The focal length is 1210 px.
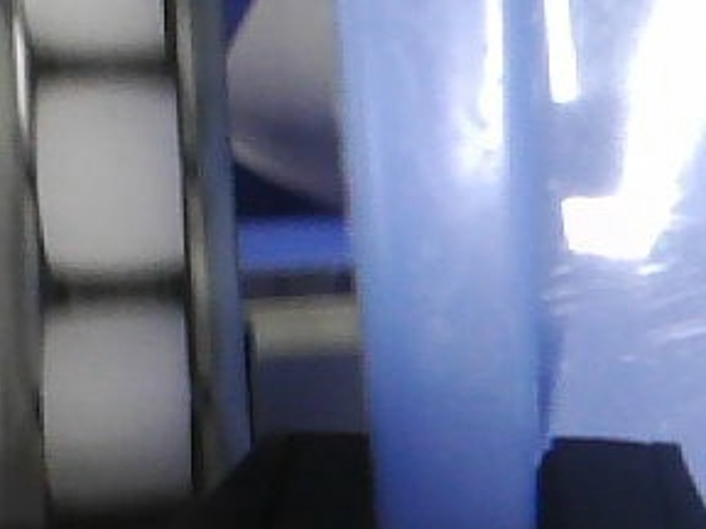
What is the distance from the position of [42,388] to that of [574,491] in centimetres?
13.7

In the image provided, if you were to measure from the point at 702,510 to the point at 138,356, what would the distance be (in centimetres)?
13.7

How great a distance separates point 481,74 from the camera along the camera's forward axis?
0.091 m

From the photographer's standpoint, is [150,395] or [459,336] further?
[150,395]

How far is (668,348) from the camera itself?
161 mm

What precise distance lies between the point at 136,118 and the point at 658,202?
10.0 centimetres

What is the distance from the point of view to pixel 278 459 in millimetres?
103

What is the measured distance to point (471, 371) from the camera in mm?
96

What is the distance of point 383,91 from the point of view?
0.300 feet

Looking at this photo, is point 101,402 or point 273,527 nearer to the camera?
point 273,527

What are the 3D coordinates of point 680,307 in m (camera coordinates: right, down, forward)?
(0.044, 0.006, 0.159)

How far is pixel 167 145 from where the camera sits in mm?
215

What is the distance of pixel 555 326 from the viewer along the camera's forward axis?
160mm

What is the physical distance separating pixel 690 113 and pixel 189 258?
0.099 m

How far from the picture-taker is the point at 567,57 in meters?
0.148

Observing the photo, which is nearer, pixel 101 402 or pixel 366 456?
pixel 366 456

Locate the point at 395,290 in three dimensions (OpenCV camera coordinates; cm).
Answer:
(0.3, 0.2, 9.5)

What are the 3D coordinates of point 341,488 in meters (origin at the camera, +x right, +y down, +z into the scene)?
(-0.001, 0.018, 0.098)

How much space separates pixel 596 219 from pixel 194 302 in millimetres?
87

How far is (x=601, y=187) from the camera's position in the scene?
15.3cm
